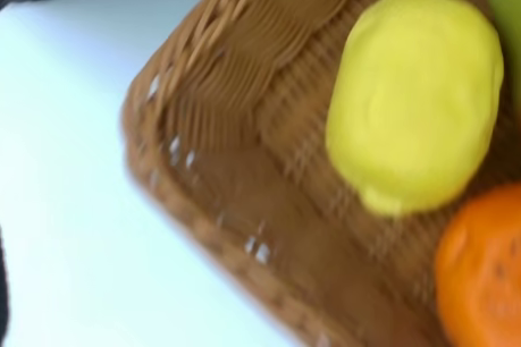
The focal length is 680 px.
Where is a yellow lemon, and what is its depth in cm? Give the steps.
Location: (413, 108)
Edges: (337, 80), (494, 120)
Apparent size = √((494 − 337)² + (120 − 80)²) = 162 px
Physical size ≈ 5.4 cm
Depth = focal length × physical size ÷ apparent size = 680 × 5.4 ÷ 162 = 22.7 cm
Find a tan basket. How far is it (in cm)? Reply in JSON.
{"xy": [227, 106], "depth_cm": 27.1}
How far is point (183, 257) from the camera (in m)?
0.304
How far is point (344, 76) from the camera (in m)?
0.238
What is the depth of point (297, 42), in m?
0.284
